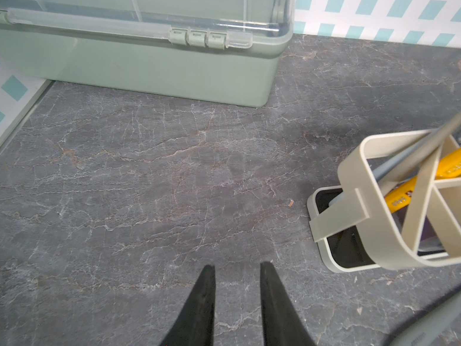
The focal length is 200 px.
Work out how much the end effector should move sideways and vertically to point at the grey toothbrush near (x=423, y=331). (in cm) Roughly is fine. -> Go 17 centimetres right and 12 centimetres down.
How much reach is still needed along the approach axis to get level with the grey toothbrush near (x=423, y=331) (cm)? Roughly is fine. -> About 3 centimetres.
